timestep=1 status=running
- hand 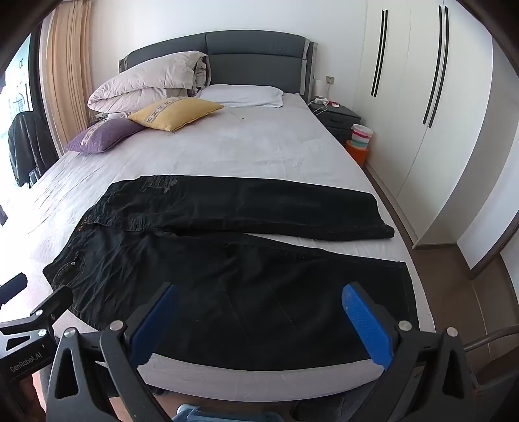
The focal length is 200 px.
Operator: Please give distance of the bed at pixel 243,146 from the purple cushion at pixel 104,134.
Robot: 73.2 centimeters
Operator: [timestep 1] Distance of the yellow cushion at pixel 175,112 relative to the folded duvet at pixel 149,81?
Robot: 61.0 centimeters
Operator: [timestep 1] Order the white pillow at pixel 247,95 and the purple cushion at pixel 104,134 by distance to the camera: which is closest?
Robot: the purple cushion
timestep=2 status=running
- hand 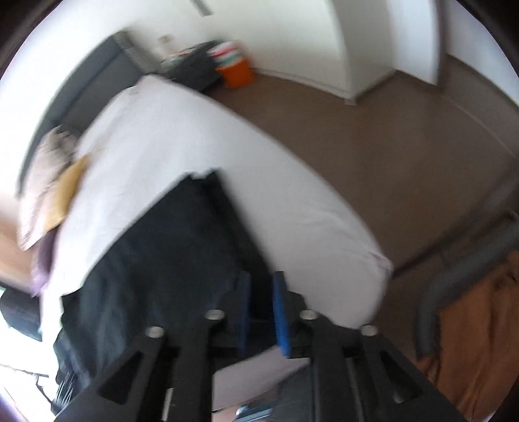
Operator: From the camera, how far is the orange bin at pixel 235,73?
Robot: 118.1 centimeters
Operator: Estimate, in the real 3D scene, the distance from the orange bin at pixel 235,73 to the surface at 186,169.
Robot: 140.1 centimeters
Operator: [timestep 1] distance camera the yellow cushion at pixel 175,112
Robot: 82.8 centimeters
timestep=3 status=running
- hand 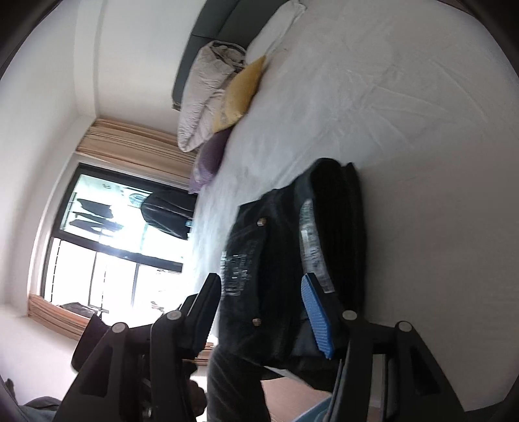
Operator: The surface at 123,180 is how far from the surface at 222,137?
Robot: 187.6 centimeters
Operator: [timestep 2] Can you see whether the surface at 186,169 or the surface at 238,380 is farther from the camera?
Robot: the surface at 186,169
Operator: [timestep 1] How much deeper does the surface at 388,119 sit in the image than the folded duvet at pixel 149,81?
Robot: 25.8 centimeters
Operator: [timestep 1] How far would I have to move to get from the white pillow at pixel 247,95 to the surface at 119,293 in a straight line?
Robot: 151.8 centimeters
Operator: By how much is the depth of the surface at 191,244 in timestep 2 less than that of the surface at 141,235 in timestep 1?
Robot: 16.3 centimeters
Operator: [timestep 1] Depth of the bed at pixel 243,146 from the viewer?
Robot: 70.5 centimeters
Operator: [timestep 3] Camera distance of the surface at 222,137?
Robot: 103.1 centimeters
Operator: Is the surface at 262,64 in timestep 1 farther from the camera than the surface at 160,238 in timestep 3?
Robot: nope
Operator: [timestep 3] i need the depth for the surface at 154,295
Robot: 281.0 centimeters
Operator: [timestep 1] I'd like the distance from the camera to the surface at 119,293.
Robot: 25.7 centimeters
